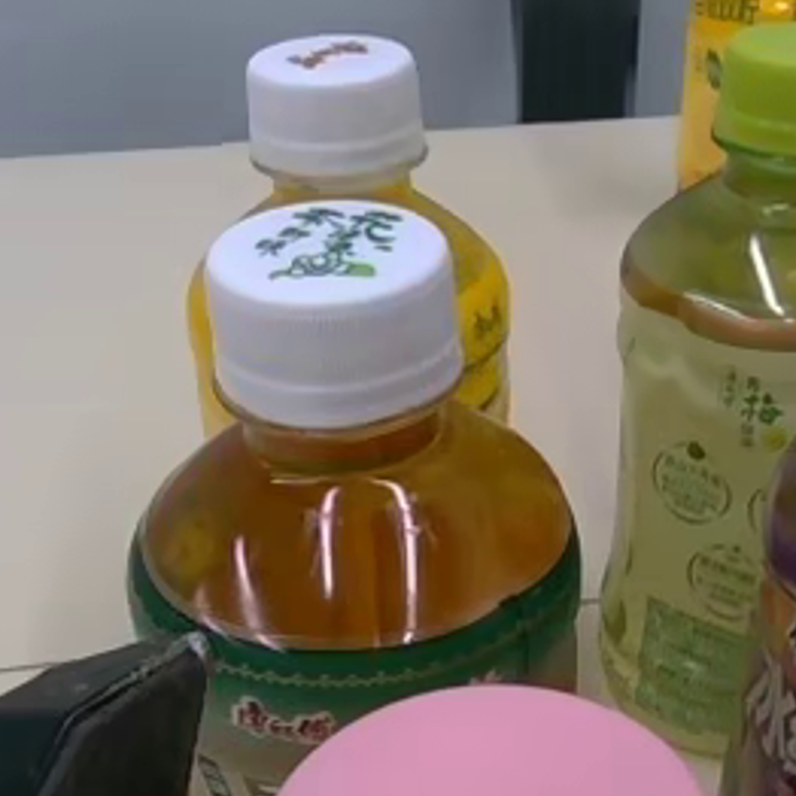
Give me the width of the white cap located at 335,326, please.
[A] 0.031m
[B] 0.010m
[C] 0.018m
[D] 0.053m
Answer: [A]
